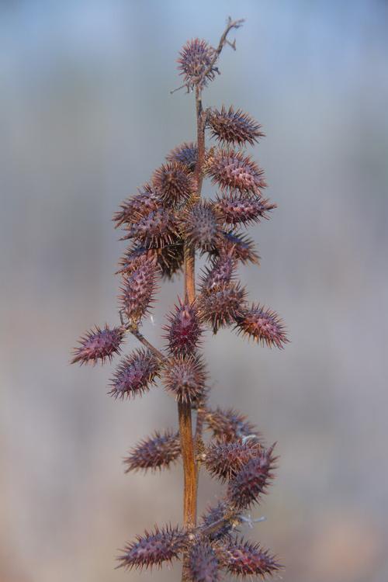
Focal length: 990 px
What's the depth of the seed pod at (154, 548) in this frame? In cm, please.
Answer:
It's 35.7 centimetres away.
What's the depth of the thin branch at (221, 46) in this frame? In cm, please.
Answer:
It's 37.1 centimetres away.
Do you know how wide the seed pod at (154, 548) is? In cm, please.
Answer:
1.4 centimetres wide.
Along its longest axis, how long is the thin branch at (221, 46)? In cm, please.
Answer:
That's around 2.9 centimetres.
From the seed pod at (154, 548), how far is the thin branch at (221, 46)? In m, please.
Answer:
That's roughly 0.186 metres.
